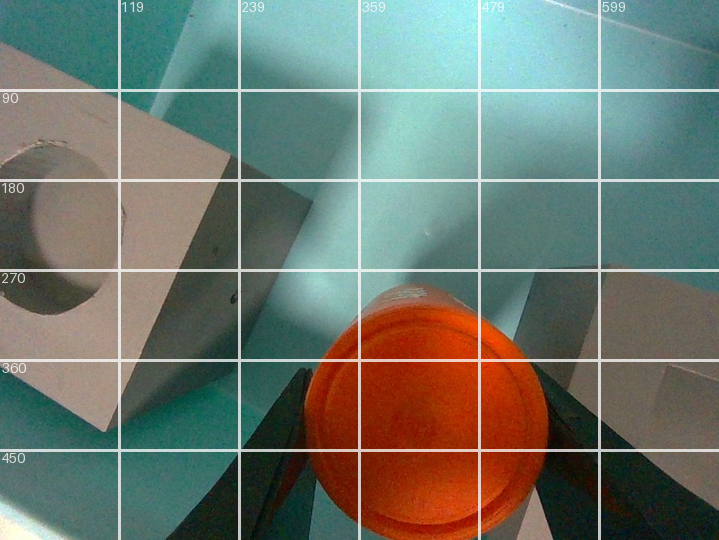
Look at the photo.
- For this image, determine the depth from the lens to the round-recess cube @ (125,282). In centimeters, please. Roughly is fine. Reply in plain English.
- It's 13 centimetres away.
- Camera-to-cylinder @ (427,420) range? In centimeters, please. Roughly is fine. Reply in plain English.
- I'd say 8 centimetres.
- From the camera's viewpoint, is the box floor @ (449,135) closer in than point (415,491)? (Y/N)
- N
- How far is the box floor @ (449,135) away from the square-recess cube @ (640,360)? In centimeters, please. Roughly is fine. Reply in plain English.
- That's roughly 13 centimetres.
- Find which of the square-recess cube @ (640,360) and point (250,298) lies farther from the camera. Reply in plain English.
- I'd go with point (250,298).
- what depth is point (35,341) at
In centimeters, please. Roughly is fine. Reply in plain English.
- Approximately 14 centimetres.
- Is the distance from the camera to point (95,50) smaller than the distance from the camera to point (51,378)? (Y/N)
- N
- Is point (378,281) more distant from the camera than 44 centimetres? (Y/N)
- N
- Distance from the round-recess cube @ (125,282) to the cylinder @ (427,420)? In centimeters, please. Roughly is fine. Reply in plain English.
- My estimate is 10 centimetres.
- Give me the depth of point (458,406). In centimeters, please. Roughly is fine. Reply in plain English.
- The camera is 8 centimetres from point (458,406).
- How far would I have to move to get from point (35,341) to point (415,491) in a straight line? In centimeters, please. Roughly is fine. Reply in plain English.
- My estimate is 12 centimetres.
